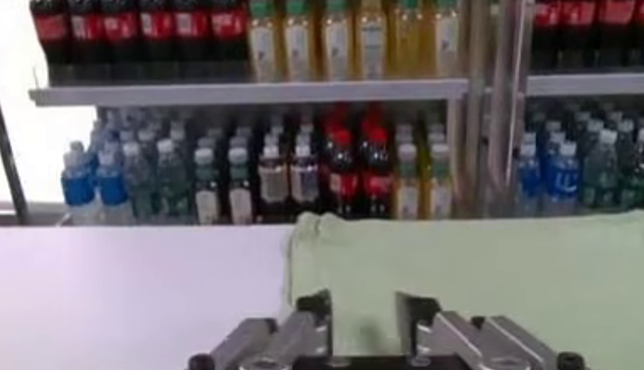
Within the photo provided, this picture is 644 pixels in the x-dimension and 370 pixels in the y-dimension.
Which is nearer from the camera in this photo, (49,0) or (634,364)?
(634,364)

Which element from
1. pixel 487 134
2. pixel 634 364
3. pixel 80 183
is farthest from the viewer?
pixel 80 183

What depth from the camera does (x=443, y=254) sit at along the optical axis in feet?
1.297

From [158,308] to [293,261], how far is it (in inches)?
3.74

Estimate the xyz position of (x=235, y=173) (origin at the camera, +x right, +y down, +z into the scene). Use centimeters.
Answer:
(-18.3, -2.6, 119.5)

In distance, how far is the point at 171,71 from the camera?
112.7cm

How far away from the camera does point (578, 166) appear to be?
1.164 metres

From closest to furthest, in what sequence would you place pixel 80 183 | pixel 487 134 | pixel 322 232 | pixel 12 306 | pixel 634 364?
pixel 634 364 < pixel 12 306 < pixel 322 232 < pixel 487 134 < pixel 80 183

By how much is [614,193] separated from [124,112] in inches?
45.49

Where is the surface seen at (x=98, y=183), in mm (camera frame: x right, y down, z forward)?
(-479, -4, 1207)

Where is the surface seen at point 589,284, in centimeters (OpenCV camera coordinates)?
(17.3, 6.4, 35.7)

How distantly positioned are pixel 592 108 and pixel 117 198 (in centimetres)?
110.2

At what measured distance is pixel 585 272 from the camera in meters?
0.368

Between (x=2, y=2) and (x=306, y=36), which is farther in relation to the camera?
(x=2, y=2)

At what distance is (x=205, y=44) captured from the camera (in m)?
1.107

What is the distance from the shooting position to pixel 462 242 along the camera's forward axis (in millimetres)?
408

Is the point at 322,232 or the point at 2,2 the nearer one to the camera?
the point at 322,232

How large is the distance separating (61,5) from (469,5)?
794 millimetres

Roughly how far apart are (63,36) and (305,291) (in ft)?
3.168

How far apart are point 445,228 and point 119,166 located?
3.134ft

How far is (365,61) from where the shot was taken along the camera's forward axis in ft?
3.602

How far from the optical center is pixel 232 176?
1197 millimetres

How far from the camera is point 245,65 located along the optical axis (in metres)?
1.124
